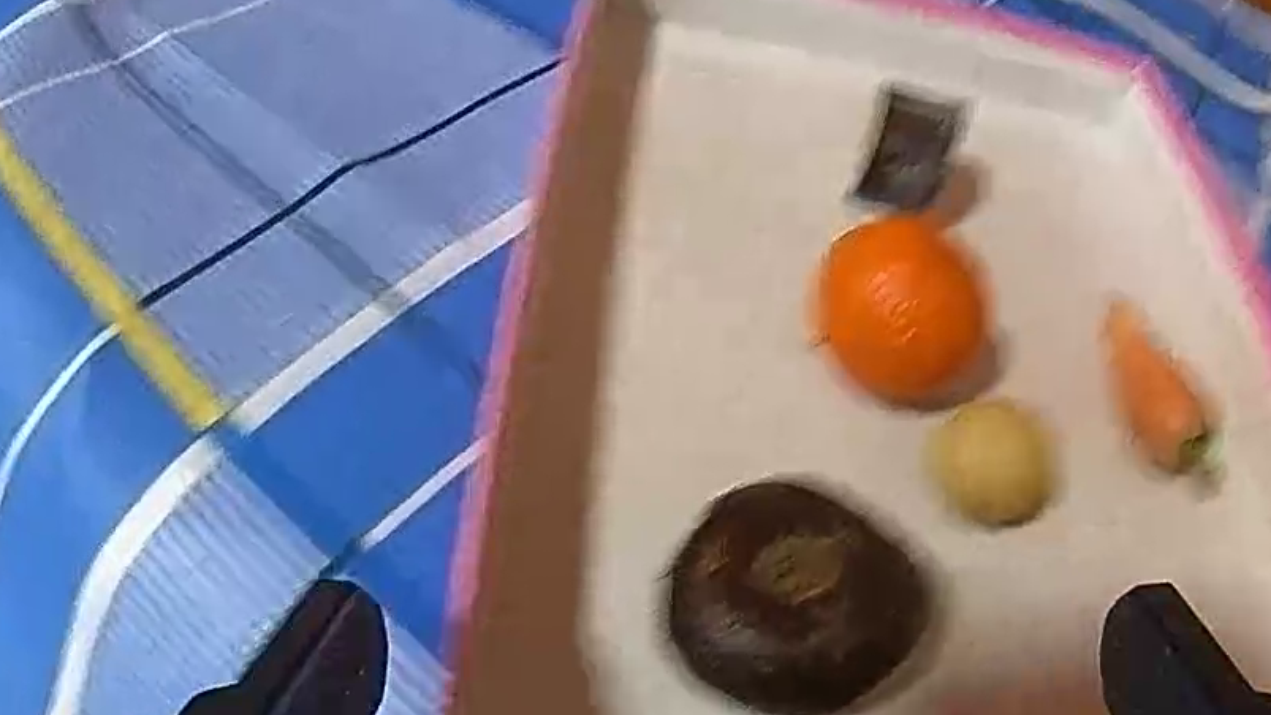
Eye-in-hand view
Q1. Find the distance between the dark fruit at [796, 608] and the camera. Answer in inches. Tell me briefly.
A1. 5.9 in or so.

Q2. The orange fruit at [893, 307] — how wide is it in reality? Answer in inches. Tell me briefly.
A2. roughly 1.5 in

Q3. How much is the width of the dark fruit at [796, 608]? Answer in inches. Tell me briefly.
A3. Something like 1.6 in.

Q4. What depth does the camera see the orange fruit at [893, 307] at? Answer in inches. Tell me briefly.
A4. 7.7 in or so.

